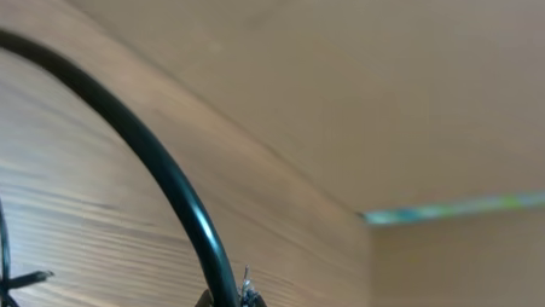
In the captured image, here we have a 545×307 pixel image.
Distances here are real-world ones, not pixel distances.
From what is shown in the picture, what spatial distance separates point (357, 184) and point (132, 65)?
1.888 ft

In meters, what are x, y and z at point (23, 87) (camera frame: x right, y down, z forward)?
(-0.307, -0.082, 0.460)

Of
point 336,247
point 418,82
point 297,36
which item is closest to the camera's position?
point 297,36

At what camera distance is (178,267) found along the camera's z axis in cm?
57.4

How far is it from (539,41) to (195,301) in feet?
1.981

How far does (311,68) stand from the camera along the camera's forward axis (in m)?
0.635

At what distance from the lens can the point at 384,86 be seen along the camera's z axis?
65.7 centimetres

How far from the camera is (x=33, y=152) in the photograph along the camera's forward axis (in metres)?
0.449

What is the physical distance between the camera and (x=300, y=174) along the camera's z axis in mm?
902

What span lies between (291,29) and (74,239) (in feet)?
1.337

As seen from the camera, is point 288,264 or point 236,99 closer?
point 236,99

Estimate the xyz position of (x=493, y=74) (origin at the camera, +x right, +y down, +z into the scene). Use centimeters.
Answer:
(32.7, -11.7, 61.7)

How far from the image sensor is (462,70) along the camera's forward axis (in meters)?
0.614

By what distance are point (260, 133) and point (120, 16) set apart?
13.61 inches

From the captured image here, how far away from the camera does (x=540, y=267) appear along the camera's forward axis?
86.2cm

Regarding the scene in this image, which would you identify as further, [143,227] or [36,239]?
[143,227]

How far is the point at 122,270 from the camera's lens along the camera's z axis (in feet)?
1.651

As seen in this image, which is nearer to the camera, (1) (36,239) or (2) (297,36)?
(1) (36,239)

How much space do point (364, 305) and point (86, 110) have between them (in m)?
0.809

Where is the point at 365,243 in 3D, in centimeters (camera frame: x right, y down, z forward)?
(24.9, 24.4, 107.5)

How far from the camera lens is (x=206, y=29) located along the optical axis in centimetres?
58.0

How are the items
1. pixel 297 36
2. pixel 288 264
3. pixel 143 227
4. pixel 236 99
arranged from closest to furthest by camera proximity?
pixel 143 227
pixel 297 36
pixel 236 99
pixel 288 264

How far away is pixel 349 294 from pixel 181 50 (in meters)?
0.685
